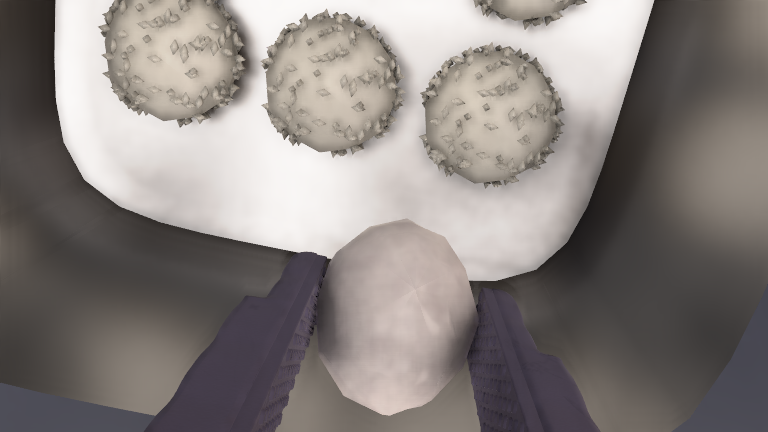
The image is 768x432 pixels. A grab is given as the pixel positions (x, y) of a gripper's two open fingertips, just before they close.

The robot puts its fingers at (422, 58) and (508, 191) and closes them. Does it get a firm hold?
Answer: Yes

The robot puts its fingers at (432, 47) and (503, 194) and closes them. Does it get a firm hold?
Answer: Yes

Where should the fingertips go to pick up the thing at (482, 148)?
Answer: [[413, 156], [552, 56]]

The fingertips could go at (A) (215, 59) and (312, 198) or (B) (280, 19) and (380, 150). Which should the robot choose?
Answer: B

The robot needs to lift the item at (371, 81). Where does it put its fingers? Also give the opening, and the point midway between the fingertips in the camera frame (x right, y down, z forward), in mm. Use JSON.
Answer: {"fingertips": [[279, 9], [385, 155]], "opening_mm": 90, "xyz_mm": [-26, -67, 317]}

